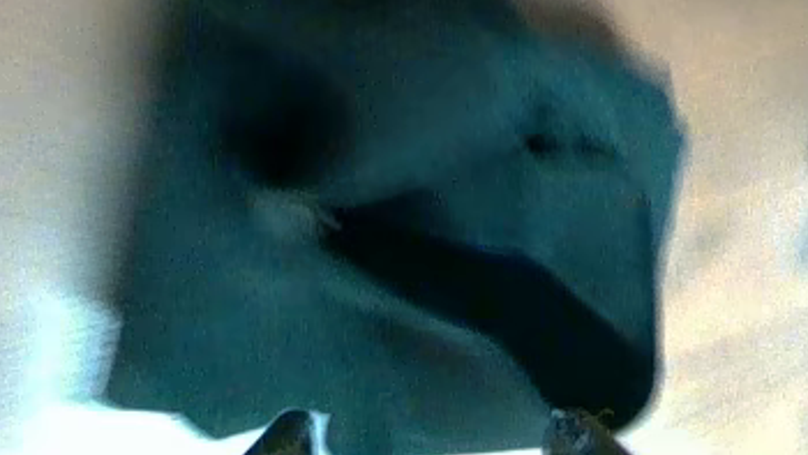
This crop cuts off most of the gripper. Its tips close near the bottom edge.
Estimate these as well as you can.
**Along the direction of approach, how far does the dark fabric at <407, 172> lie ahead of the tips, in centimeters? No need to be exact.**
About 18 cm.

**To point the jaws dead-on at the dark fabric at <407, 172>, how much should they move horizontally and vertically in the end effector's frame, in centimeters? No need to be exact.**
Left by 1 cm / down by 4 cm.

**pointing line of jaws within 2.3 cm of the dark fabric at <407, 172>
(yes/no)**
no

